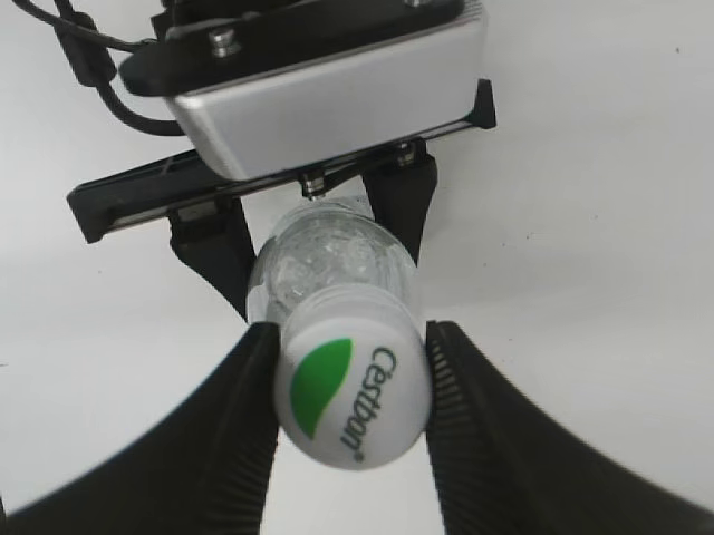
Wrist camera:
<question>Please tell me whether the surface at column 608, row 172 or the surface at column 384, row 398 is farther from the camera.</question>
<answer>The surface at column 608, row 172.</answer>
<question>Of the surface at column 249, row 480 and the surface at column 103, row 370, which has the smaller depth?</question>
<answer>The surface at column 249, row 480.</answer>
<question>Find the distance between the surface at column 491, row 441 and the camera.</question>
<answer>Roughly 7.4cm.</answer>
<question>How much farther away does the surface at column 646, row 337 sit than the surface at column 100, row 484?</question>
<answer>Roughly 24.5cm.</answer>
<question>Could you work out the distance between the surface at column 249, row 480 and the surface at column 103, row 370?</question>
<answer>Roughly 25.0cm.</answer>
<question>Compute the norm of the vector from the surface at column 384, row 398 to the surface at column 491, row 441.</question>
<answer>Roughly 3.1cm.</answer>
